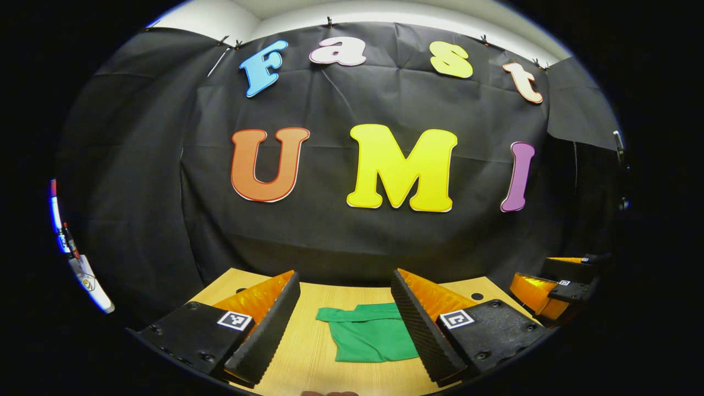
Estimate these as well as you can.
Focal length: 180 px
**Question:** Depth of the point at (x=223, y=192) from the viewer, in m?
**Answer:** about 0.508 m

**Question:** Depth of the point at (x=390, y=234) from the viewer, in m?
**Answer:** about 0.519 m

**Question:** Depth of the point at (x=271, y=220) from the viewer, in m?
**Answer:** about 0.513 m

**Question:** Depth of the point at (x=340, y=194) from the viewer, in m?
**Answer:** about 0.503 m

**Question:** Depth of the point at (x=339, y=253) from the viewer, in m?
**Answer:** about 0.529 m

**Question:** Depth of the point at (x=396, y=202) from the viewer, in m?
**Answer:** about 0.502 m

